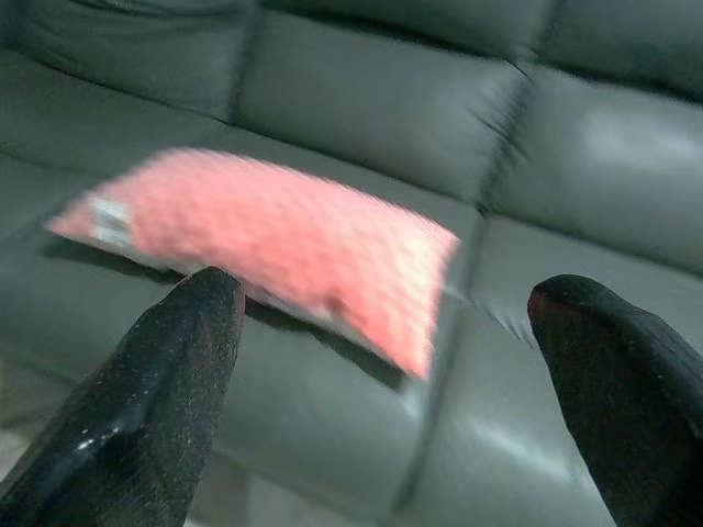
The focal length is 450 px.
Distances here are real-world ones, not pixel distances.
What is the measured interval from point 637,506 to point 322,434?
416mm

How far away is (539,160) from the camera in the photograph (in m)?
0.81

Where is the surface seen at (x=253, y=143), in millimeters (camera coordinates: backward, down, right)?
(-848, -224, -196)

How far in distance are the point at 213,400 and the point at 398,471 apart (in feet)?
1.35

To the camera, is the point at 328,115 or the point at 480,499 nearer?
the point at 480,499

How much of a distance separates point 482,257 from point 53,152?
2.464 feet

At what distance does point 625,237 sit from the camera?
0.82 metres

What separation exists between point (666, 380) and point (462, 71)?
852 millimetres

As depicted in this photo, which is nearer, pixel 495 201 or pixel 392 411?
pixel 392 411

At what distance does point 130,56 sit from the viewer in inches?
34.79

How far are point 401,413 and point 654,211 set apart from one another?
0.66 m

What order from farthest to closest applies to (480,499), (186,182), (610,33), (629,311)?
(610,33) > (186,182) > (480,499) > (629,311)

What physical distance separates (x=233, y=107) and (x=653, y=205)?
82.9 centimetres

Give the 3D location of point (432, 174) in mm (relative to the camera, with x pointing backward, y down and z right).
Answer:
(-834, -162, 142)

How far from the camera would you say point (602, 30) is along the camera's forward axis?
31.03 inches

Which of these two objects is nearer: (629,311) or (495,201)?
(629,311)

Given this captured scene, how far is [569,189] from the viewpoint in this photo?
81.0 centimetres

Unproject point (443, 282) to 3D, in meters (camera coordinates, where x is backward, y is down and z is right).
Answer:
(-0.622, 0.031, 0.121)

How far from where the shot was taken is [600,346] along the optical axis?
76mm

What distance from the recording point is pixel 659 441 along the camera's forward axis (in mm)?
63

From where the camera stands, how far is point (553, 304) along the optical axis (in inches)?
3.66

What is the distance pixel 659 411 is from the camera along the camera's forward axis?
2.48 inches

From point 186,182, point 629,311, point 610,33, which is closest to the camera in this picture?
point 629,311
